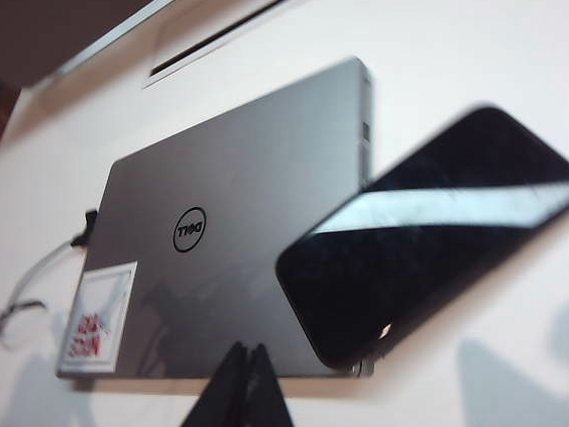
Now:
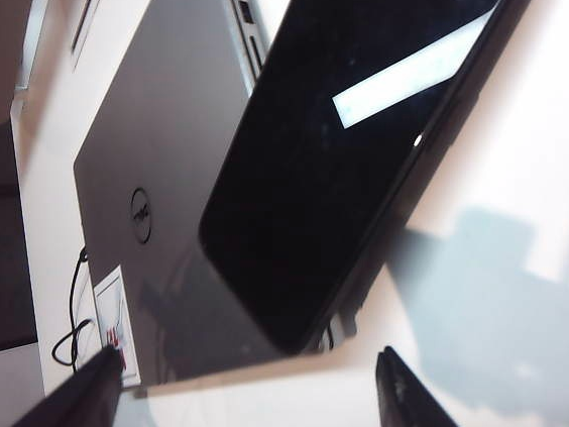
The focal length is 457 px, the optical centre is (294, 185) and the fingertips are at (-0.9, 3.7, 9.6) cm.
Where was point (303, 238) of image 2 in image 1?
[374, 291]
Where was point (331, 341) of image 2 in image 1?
[360, 370]
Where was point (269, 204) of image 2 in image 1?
[353, 261]
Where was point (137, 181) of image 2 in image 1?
[199, 201]
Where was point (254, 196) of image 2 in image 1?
[341, 251]
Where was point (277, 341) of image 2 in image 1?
[325, 356]
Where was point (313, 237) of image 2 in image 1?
[383, 292]
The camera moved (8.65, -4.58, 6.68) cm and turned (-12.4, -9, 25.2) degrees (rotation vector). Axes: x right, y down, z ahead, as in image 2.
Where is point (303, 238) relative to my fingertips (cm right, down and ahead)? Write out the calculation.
Match in image 1: (374, 291)
Lens distortion: small
With the camera's turn undone = (374, 291) rotated by (12.4, 9, -25.2) degrees = (464, 135)
Shift in x = 464 − 303 = 161 px
Pixels from centre = 464 − 294 = 170 px
Depth = (focal length × move right − pixels from centre × move ahead) ÷ shift = (457 × 8.65 − 170 × 6.68) ÷ 161 = (3953.05 − 1135.6) ÷ 161 = 2817.45 ÷ 161 = 17.5 cm
Right of the camera = (x − centre x) × depth ÷ focal length = (303 − 294) × 17.5 ÷ 457 = 0.3 cm
Down from the camera = (y − centre y) × depth ÷ focal length = (238 − 185) × 17.5 ÷ 457 = 2.0 cm
From the fingertips = (right, down, depth) − fingertips = (0.3, 2.0, 17.5) − (-0.9, 3.7, 9.6) = (1.2, -1.7, 7.9) cm
If I closed now, would that point be between the fingertips? no
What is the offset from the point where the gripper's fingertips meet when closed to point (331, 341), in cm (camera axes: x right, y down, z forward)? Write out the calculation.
Match in image 1: (360, 370)
Lens distortion: small
With the camera's turn undone = (360, 370) rotated by (12.4, 9, -25.2) degrees = (480, 211)
Shift in x = 480 − 331 = 149 px
Pixels from centre = 480 − 294 = 186 px
Depth = (focal length × move right − pixels from centre × move ahead) ÷ shift = (457 × 8.65 − 186 × 6.68) ÷ 149 = (3953.05 − 1242.48) ÷ 149 = 2710.57 ÷ 149 = 18.2 cm
Right of the camera = (x − centre x) × depth ÷ focal length = (331 − 294) × 18.2 ÷ 457 = 1.5 cm
Down from the camera = (y − centre y) × depth ÷ focal length = (341 − 185) × 18.2 ÷ 457 = 6.2 cm
From the fingertips = (right, down, depth) − fingertips = (1.5, 6.2, 18.2) − (-0.9, 3.7, 9.6) = (2.4, 2.5, 8.6) cm
If I closed now, would that point be between the fingertips? no
